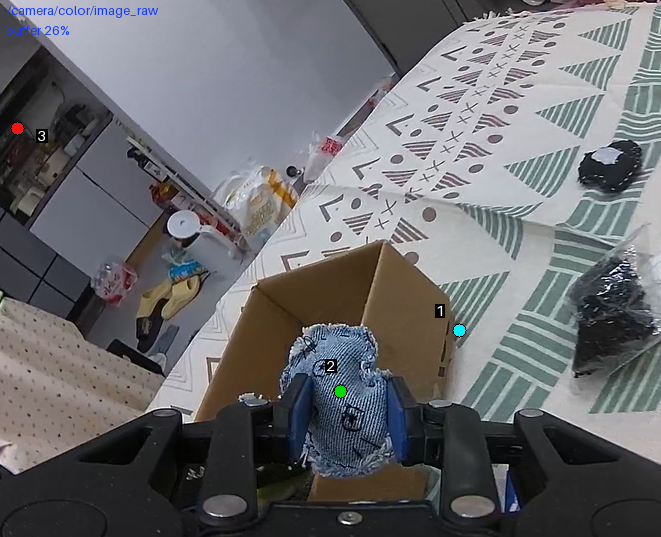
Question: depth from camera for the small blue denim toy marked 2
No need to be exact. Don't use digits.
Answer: thirteen centimetres

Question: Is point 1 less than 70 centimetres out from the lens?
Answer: yep

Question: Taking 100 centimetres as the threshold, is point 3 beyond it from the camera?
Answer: yep

